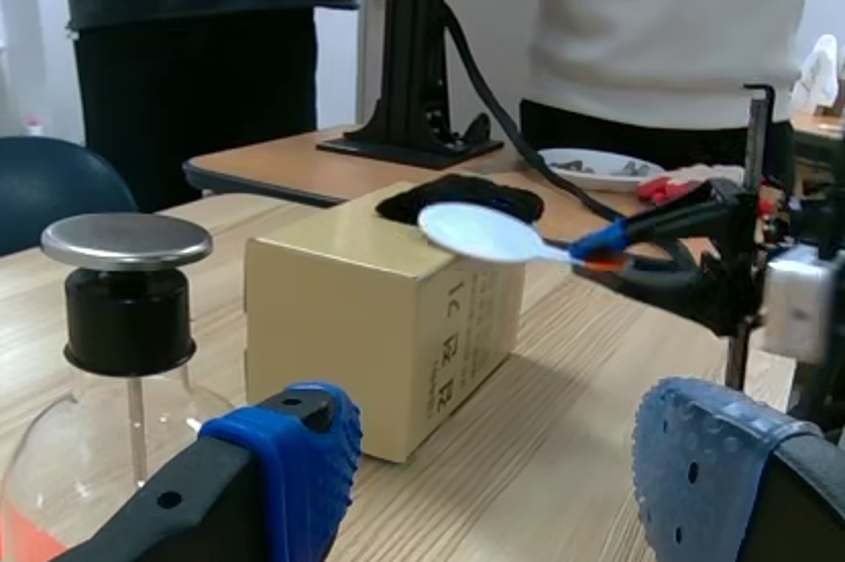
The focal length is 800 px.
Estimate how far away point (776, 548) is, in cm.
10.3
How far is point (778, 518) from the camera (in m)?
0.102
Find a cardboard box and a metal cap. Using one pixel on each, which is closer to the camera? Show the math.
Cardboard box: at (357, 306), depth ≈ 38.6 cm
Metal cap: at (108, 241), depth ≈ 23.6 cm
Compare the depths: 23.6 < 38.6
Closer: metal cap
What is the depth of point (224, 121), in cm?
142.3
